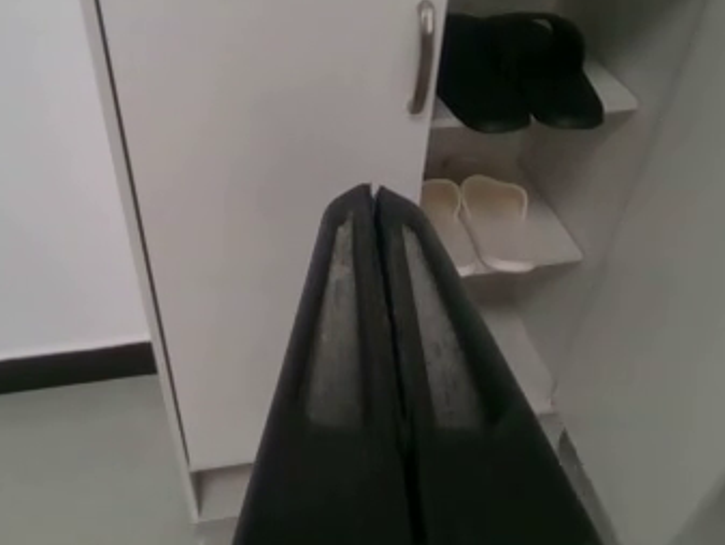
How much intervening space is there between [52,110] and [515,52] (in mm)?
458

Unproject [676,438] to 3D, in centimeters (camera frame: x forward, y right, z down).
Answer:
(67.6, 28.7, 15.2)

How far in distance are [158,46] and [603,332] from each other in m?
0.543

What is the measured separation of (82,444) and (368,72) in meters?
0.677

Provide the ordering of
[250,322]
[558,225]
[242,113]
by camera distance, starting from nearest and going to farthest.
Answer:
[242,113] → [250,322] → [558,225]

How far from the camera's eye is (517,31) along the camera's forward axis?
0.672 metres

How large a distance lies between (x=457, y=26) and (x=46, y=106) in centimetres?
41.5

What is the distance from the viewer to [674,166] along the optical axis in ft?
1.996

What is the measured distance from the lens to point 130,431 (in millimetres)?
926

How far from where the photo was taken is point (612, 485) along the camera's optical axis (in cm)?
79.6

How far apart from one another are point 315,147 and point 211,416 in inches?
12.55

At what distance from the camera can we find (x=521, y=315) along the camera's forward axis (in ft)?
3.090

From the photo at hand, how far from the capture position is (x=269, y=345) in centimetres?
63.5

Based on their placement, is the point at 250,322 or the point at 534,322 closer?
the point at 250,322

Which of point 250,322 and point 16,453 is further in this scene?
point 16,453

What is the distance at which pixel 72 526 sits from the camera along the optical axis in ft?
2.754

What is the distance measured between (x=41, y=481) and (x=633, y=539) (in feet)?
2.280

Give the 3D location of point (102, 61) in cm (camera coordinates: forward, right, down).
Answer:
(40.7, -15.6, -12.6)

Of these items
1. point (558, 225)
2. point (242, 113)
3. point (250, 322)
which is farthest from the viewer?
point (558, 225)

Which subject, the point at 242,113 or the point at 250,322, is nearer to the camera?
the point at 242,113

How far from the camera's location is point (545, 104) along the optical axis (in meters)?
0.601

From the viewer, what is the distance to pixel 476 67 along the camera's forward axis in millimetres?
631

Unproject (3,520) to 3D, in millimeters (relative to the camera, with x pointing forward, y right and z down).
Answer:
(835, -435, 299)
